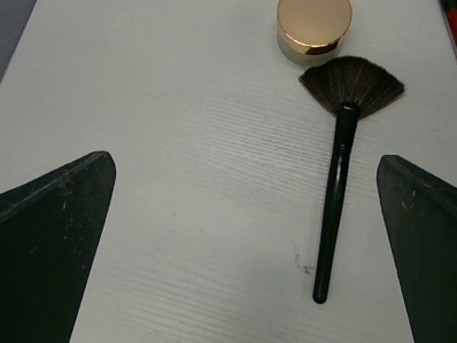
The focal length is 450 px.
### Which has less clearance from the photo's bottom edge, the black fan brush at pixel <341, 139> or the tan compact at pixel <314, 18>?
the black fan brush

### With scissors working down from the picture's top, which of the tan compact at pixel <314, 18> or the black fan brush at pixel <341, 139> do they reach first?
the tan compact

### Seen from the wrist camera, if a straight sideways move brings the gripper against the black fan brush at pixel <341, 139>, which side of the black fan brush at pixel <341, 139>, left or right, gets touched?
left

